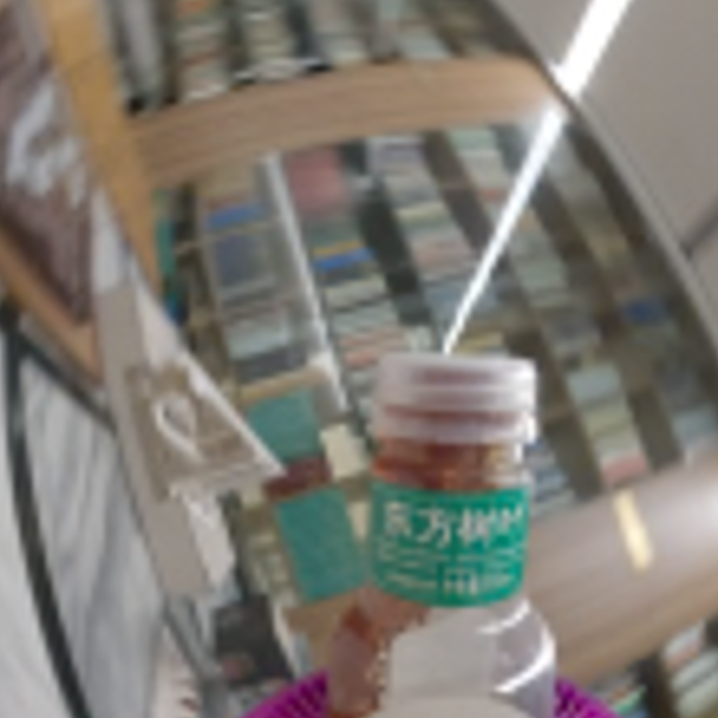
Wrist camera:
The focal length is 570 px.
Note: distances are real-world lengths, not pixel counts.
pixel (x=218, y=473)–pixel (x=277, y=551) distance: 1.4 metres
larger camera distance pixel (x=277, y=551) or pixel (x=192, y=55): pixel (x=192, y=55)
distance from pixel (x=192, y=186) to pixel (x=192, y=55): 1.3 metres
